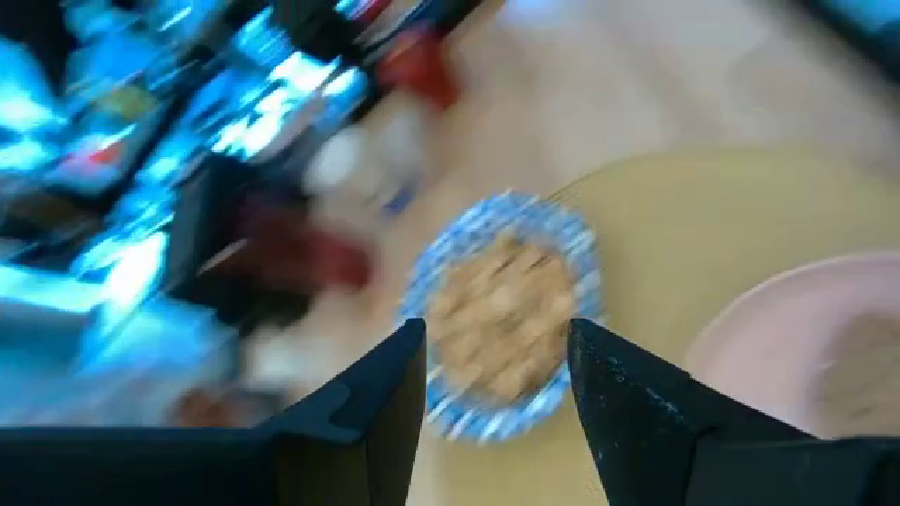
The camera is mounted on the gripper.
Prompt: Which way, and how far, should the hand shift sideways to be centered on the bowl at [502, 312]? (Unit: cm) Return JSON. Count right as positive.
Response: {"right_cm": 2.6}

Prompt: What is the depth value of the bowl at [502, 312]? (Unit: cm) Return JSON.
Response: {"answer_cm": 34.4}

